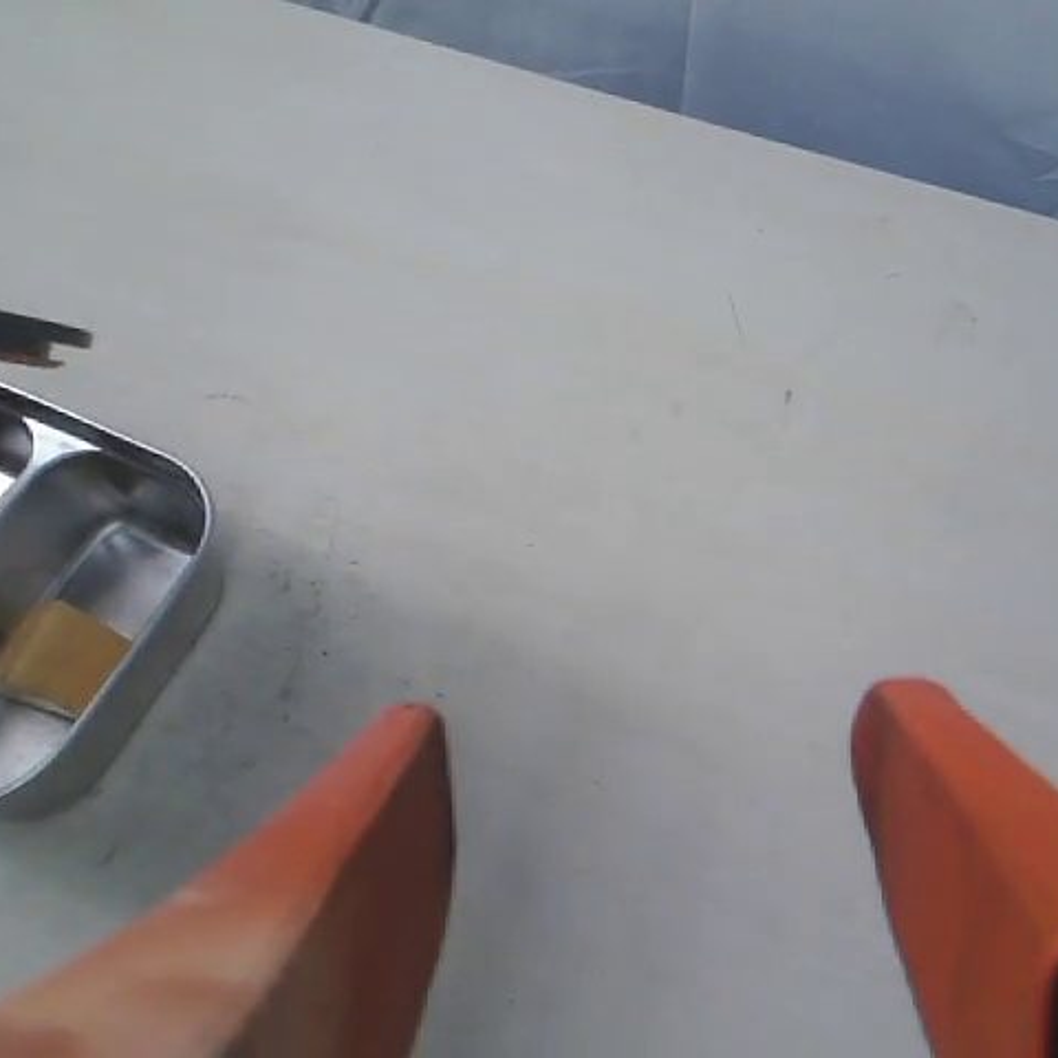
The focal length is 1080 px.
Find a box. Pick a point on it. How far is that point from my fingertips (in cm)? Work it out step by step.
Where the fingertips would meet: at (671, 788), depth: about 12.0 cm
Box: at (166, 607), depth: about 40.1 cm
Ahead = object depth - fingertip depth = 40.1 - 12.0 = 28.1 cm
Right of the fingertips: about -18.1 cm
Down from the fingertips: about 1.2 cm
Total distance = sqrt(ahead^2 + right^2 + down^2) = sqrt(28.1^2 + (-18.1)^2 + 1.2^2) = 33.4 cm
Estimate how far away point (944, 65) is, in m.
0.645
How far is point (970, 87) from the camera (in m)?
0.651
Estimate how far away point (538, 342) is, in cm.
55.7
